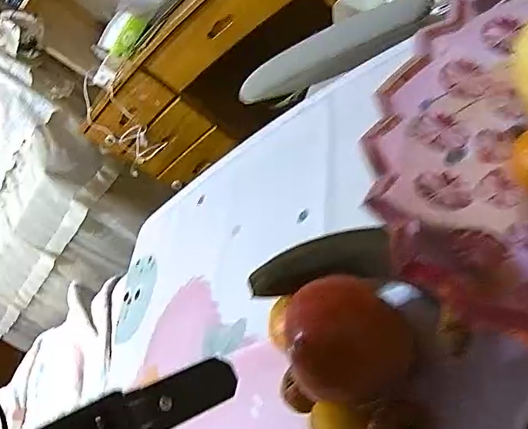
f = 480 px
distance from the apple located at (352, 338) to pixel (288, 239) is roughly 18.3 centimetres
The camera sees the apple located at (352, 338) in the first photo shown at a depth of 19.6 centimetres.
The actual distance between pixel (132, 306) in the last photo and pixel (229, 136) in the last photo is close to 100.7 centimetres.
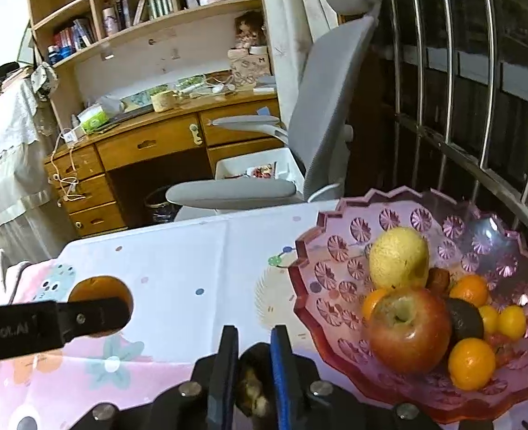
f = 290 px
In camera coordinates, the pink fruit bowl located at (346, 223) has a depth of 30.7 centimetres.
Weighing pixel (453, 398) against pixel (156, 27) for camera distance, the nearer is pixel (453, 398).
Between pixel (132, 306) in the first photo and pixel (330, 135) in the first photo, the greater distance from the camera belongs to pixel (132, 306) in the first photo.
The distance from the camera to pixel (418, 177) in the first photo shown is 22.3 centimetres.
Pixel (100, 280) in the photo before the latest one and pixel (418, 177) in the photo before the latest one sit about 187.0 centimetres from each other.
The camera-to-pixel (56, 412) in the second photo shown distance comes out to 18.8 centimetres.
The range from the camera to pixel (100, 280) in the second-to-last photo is 190.7 centimetres.
